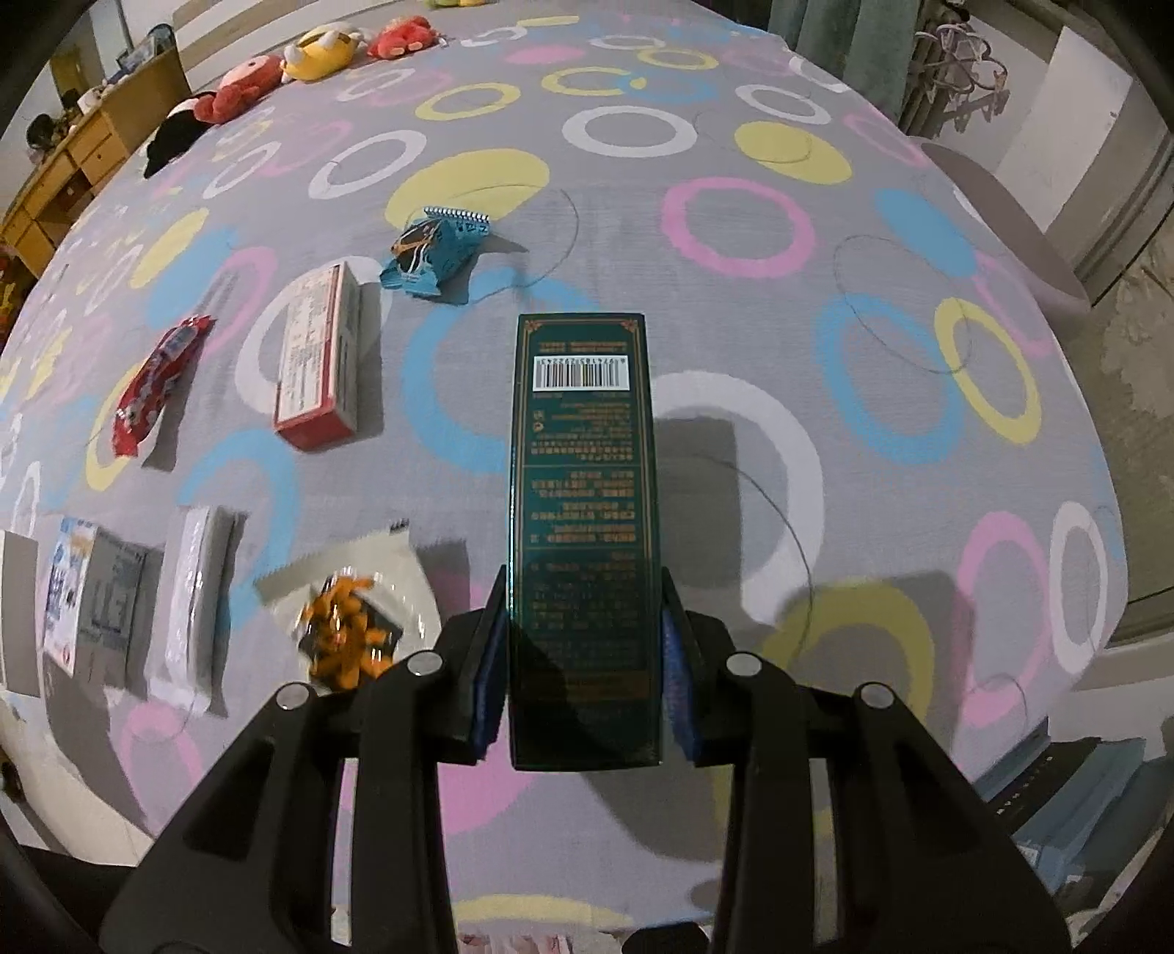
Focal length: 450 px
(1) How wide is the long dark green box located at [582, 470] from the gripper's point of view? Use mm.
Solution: roughly 37 millimeters
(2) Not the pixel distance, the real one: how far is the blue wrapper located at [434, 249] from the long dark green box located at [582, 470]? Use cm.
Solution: roughly 15.6 centimeters
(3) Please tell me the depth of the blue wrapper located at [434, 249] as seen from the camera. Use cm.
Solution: roughly 19.6 centimeters
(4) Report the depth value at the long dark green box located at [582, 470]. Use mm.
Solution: roughly 114 millimeters
